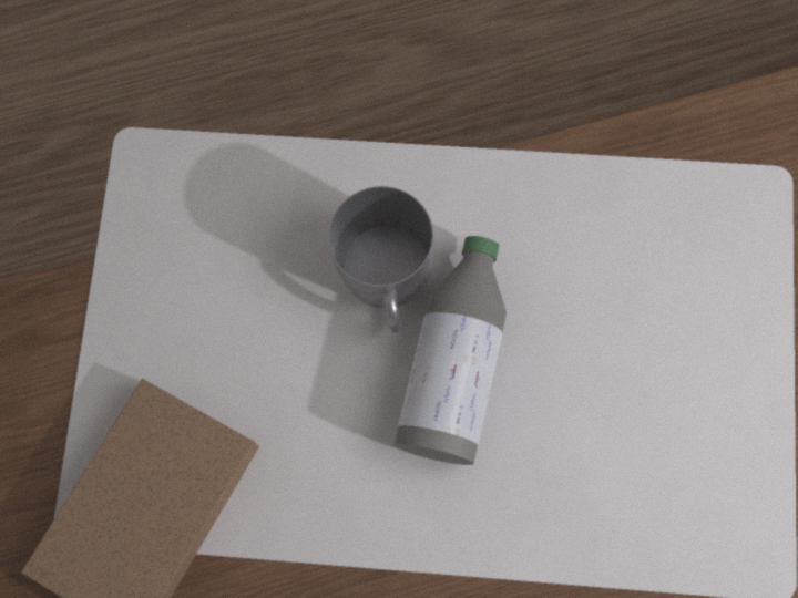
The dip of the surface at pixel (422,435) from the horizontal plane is 19°.
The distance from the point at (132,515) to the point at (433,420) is 0.255 metres.
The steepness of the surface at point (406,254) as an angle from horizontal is 0°.
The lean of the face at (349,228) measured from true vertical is 4°.
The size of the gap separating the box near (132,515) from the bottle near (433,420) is 0.114 metres.
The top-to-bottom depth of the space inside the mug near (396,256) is 0.083 metres.
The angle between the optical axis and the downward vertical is 16°.
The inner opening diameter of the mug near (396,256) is 0.082 metres.
